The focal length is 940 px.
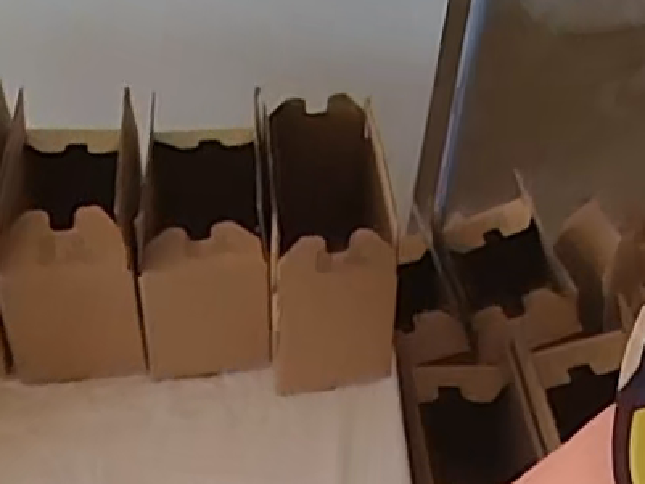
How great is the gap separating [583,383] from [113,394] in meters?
0.437

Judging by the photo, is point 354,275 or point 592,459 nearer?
point 592,459

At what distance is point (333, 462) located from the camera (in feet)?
2.674

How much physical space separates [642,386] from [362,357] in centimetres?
46.0

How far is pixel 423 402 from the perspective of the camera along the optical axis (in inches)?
37.05

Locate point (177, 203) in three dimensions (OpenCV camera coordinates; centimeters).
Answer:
(-14.0, -3.7, 91.7)

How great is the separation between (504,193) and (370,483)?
161.1 cm

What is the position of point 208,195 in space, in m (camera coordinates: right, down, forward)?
(-0.110, -0.045, 0.911)

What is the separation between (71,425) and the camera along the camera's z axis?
81.0 cm

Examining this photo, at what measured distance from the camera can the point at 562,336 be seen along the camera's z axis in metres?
1.004

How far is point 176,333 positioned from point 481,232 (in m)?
0.477

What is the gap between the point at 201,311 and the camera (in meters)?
0.813

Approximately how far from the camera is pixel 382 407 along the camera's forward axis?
850 mm

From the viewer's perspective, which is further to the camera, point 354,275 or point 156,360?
point 156,360

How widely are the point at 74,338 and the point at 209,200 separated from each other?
0.628ft

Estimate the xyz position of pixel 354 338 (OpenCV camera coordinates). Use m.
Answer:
(0.028, 0.083, 0.806)

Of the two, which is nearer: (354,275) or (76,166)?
(354,275)

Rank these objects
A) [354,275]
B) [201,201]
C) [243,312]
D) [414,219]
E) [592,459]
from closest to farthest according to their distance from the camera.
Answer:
[592,459], [354,275], [243,312], [201,201], [414,219]

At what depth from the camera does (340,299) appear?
768 mm

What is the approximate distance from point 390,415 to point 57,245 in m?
0.326

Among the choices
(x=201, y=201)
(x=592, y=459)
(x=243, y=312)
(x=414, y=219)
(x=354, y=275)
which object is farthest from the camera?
(x=414, y=219)

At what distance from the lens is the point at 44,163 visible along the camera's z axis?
0.879 meters

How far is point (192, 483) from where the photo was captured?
0.782m
